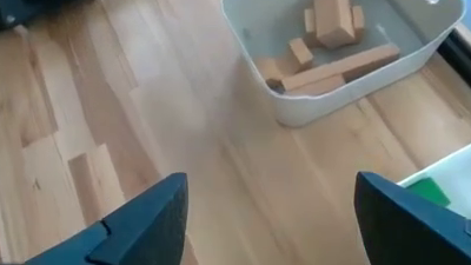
How far are the tips of the gripper jaws from the plain tan block @ [309, 14]?
Options: 13.3 in | 8.8 in
Answer:
13.3 in
